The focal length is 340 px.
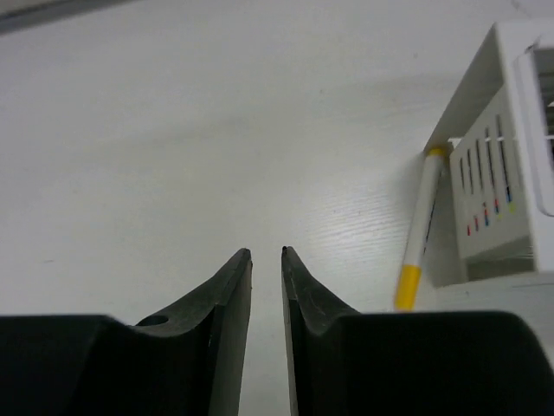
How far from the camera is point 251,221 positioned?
27.8 cm

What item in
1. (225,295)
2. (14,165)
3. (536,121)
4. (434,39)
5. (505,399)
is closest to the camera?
(505,399)

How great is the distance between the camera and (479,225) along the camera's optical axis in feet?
0.580

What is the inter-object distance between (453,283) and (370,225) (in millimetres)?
70

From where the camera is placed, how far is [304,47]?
0.321 metres

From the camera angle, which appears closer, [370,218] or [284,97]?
[370,218]

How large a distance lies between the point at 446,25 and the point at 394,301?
0.811 feet

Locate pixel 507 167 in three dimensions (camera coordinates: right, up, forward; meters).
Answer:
(0.093, 0.017, 0.138)

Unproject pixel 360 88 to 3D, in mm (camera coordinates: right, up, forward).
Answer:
(72, 106, 298)

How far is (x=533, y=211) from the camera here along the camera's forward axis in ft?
0.405

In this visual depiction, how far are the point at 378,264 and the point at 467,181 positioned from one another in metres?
0.087

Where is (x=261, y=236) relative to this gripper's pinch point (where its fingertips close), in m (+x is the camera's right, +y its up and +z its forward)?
(-0.008, -0.001, 0.124)

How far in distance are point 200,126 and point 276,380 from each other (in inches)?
8.68

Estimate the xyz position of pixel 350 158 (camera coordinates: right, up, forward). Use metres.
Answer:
(0.058, 0.043, 0.280)

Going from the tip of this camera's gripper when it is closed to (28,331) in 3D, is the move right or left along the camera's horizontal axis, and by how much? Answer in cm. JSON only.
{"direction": "left", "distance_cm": 1.9}

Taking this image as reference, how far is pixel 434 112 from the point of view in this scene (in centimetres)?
28.0

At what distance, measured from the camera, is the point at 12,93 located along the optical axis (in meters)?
0.366

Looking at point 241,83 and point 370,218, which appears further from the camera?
point 241,83

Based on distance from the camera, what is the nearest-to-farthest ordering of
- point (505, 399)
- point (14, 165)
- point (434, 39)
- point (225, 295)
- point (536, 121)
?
1. point (505, 399)
2. point (225, 295)
3. point (536, 121)
4. point (434, 39)
5. point (14, 165)

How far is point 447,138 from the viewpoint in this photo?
251mm

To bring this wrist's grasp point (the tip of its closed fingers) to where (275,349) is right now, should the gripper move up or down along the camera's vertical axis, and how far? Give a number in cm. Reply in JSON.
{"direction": "down", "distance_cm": 8.1}

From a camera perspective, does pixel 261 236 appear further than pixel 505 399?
Yes

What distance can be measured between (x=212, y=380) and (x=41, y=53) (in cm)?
45.4

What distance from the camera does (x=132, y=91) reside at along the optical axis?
33.9cm

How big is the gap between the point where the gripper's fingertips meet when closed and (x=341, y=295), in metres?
0.121

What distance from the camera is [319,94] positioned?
0.303 metres

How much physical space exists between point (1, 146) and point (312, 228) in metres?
0.330
